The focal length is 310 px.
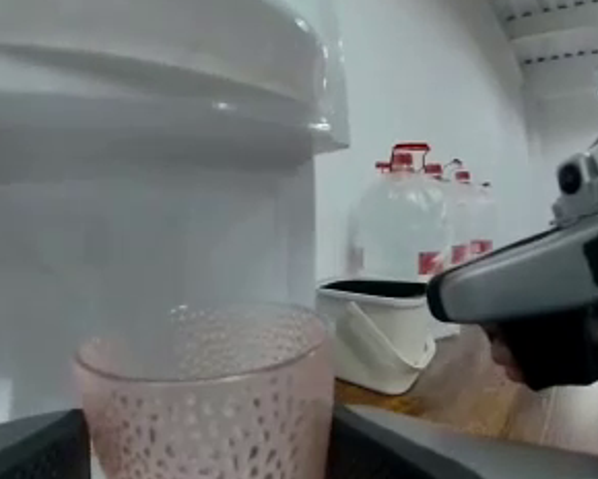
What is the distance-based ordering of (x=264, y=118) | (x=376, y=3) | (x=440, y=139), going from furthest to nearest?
1. (x=440, y=139)
2. (x=376, y=3)
3. (x=264, y=118)

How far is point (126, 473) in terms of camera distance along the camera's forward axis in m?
0.056

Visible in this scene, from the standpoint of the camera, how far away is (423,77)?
4.940 feet

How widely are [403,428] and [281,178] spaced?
0.224 m

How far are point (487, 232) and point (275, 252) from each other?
49.73 inches

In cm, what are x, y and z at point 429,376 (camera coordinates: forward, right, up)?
(69.6, 31.5, -30.7)

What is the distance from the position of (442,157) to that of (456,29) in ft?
3.932

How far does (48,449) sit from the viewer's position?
45 millimetres

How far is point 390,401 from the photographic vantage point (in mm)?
593

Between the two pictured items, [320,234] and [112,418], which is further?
[320,234]

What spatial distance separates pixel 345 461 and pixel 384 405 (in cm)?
59.0

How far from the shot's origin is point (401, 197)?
35.65 inches

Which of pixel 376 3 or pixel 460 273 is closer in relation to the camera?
pixel 460 273

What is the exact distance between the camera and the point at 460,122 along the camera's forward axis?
1915 mm

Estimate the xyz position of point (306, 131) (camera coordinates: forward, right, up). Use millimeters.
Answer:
(220, 7, 76)

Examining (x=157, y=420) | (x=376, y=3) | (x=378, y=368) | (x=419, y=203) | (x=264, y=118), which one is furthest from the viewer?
(x=376, y=3)

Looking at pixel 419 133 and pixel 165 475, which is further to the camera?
pixel 419 133

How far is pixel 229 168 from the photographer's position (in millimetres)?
233

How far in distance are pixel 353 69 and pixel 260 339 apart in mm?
1153

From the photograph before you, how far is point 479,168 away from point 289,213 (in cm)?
241.9

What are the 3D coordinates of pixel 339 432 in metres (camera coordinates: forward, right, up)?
(0.078, 0.013, -0.052)

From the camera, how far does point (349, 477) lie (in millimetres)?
73

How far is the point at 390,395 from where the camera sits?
61.7 cm
